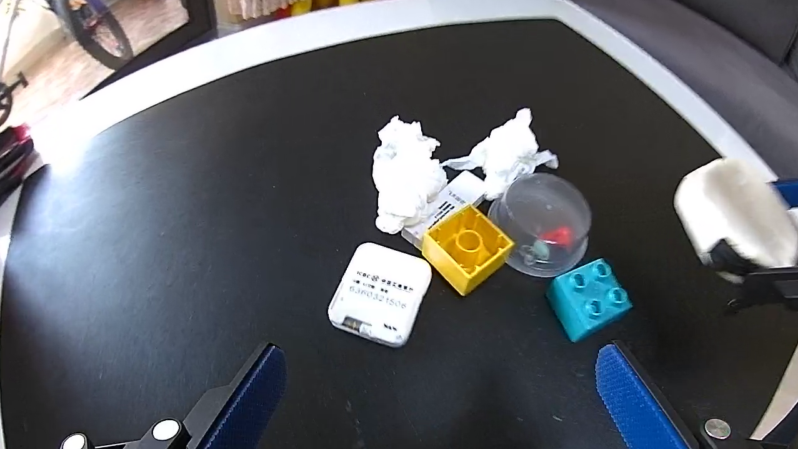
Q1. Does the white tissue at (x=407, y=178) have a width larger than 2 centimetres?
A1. Yes

